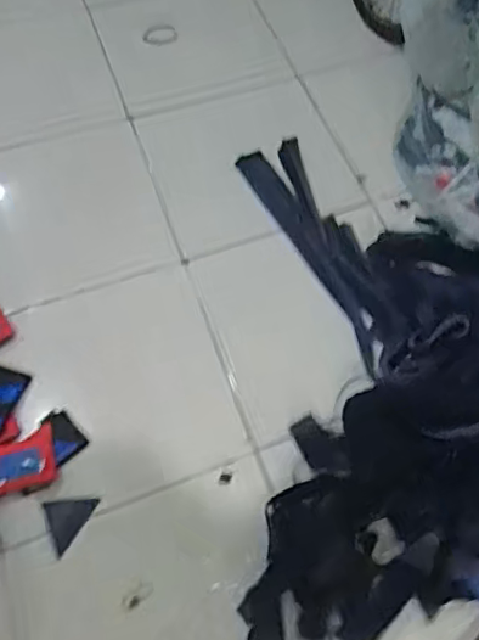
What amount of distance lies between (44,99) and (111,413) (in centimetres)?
78.7

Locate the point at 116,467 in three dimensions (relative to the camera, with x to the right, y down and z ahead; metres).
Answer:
(-0.188, 0.230, 1.145)

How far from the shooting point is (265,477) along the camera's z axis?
3.659ft

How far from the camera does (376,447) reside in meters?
1.085

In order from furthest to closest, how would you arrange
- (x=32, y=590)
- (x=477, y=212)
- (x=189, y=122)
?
(x=189, y=122), (x=477, y=212), (x=32, y=590)

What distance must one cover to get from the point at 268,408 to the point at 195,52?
83.5cm

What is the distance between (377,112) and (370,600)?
3.266ft

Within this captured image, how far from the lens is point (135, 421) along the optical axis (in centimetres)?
118.6

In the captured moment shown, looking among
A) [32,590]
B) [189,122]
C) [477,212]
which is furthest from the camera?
[189,122]

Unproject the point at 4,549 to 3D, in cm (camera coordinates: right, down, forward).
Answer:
(-33.4, 32.8, 108.5)

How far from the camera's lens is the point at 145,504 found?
1.114 m

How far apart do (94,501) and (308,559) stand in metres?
0.340

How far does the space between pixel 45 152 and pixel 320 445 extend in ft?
2.918

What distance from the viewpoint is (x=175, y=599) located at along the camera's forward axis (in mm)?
1046

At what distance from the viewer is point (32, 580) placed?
1071 millimetres

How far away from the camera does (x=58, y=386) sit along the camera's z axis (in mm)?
1207

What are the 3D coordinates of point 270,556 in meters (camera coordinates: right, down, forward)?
(0.051, 0.344, 1.042)

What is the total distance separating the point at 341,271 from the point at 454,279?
0.219 meters

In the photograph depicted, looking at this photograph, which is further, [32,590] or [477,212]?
[477,212]

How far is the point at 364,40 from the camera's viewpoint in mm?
1513

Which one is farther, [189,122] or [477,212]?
[189,122]

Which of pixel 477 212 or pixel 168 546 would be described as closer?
pixel 168 546

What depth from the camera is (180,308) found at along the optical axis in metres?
1.264
